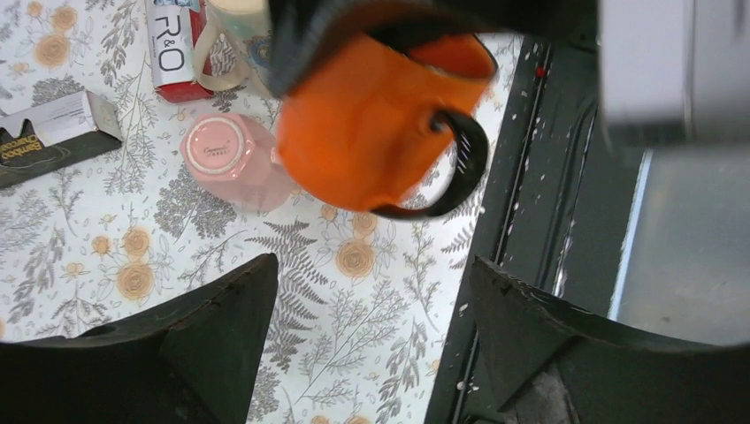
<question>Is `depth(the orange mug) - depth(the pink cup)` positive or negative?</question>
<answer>negative</answer>
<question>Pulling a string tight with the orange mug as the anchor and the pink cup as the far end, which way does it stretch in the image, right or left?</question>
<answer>left</answer>
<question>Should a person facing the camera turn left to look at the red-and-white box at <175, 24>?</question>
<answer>no</answer>
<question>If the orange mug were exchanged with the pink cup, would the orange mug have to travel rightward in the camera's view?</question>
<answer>no</answer>
